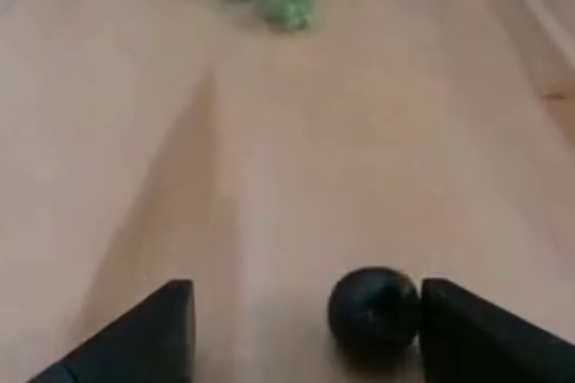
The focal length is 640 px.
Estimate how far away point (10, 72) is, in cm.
18.5
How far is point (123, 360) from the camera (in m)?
0.075
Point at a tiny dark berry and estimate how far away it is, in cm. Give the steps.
Pixel: (373, 314)
Endpoints: (373, 266), (373, 372)
Size in pixels = 372 − 266 = 106 px
True size ≈ 1.8 cm
Distance from the camera = focal length × true size ÷ size in pixels = 640 × 1.8 ÷ 106 = 10.9 cm
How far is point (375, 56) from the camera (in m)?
0.190
